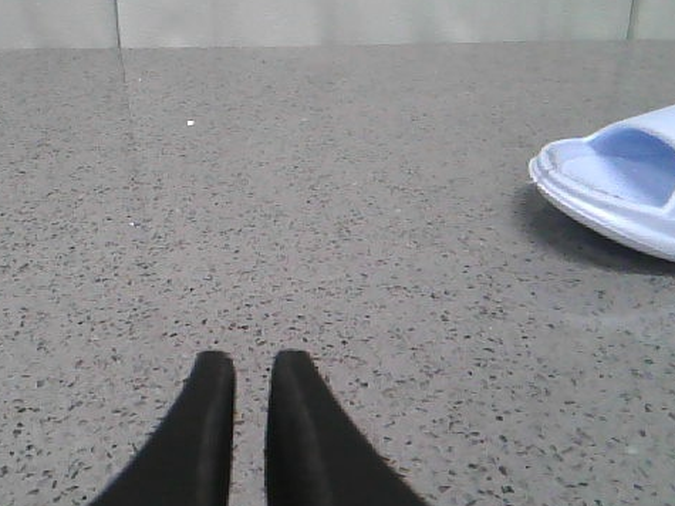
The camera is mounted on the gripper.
Estimate the left/right move needed to align the gripper with the slipper at pixel [630, 181]. (Unit: centimeters)
Right: 16.7 cm
How far does the hand need to go straight ahead to be even with the slipper at pixel [630, 181]? (Unit: centimeters)
Around 19.2 cm
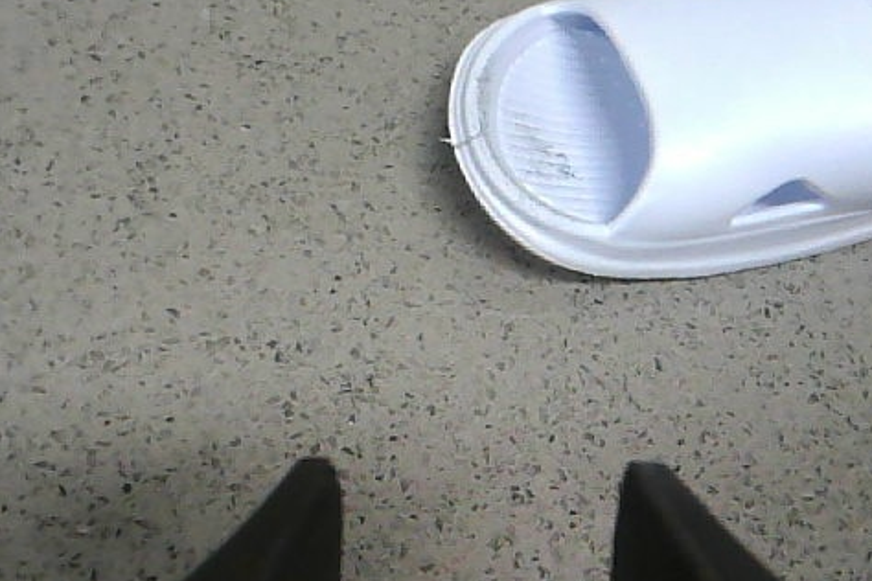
Estimate the left/right move needed to align the gripper with the slipper at pixel [749, 111]. (Unit: centimeters)
Right: 7.2 cm
How far does the hand need to go straight ahead to be even with the slipper at pixel [749, 111]? (Unit: centimeters)
Around 14.1 cm
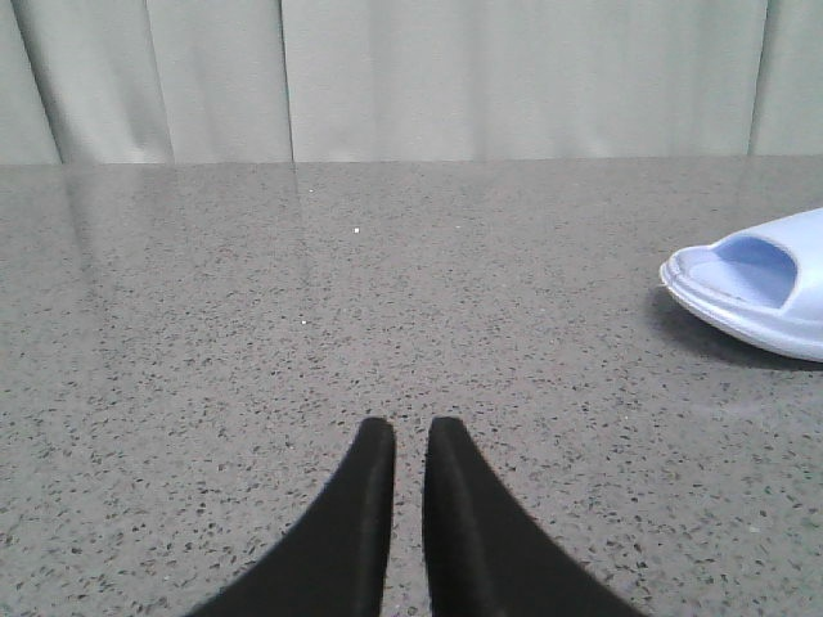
Estimate the left/right move needed to align the gripper with the slipper at pixel [752, 283]. (Unit: centimeters)
Right: 16.7 cm
How far does the hand need to go straight ahead to be even with the slipper at pixel [752, 283]? (Unit: centimeters)
Around 18.8 cm
